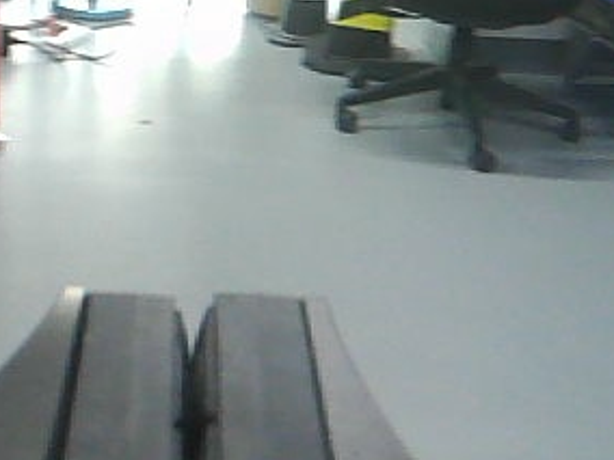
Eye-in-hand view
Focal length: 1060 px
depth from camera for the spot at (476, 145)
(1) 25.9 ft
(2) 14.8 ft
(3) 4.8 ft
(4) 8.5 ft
4
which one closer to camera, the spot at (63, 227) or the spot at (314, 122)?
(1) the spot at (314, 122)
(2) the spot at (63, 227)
2
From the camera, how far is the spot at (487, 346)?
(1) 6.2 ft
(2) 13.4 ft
1
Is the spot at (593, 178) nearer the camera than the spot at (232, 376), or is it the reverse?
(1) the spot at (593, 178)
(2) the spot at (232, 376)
2
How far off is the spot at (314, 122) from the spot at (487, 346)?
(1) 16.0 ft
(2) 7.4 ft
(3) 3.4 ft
3
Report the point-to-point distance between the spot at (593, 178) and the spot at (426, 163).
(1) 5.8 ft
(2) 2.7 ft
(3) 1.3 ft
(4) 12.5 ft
3
